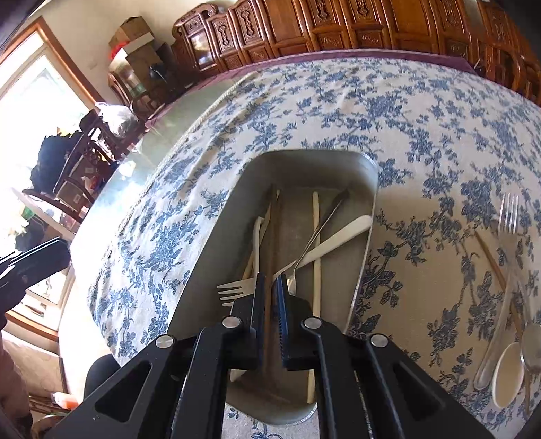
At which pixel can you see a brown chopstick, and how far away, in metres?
(272,230), 0.214 metres

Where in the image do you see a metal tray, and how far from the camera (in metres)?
(305,154), 0.192 metres

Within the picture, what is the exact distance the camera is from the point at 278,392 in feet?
0.422

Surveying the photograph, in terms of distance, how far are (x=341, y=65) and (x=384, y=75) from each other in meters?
0.135

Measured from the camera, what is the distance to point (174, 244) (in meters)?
0.264

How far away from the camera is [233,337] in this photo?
0.071 metres

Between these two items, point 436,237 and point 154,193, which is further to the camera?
point 154,193

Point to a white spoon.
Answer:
[509, 372]

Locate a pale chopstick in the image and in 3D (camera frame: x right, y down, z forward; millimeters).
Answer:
(317, 277), at (38, 48, 167)

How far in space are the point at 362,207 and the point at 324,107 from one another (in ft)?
0.706

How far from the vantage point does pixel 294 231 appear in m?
0.204

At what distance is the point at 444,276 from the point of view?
0.128m

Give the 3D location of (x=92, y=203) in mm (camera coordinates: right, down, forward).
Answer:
(-964, -102, 859)

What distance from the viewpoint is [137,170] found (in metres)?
0.489

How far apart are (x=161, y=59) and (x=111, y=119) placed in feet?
2.266

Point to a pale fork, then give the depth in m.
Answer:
(236,289), 0.180 m

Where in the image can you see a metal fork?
[508,216]

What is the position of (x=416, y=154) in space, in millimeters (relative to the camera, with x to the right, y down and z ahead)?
(171, -78, 200)

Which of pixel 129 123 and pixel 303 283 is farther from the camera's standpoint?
pixel 129 123

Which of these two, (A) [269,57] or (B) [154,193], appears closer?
(B) [154,193]

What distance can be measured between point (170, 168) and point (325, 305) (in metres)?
0.379

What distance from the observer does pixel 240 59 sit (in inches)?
45.23

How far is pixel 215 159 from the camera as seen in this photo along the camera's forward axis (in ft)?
1.111
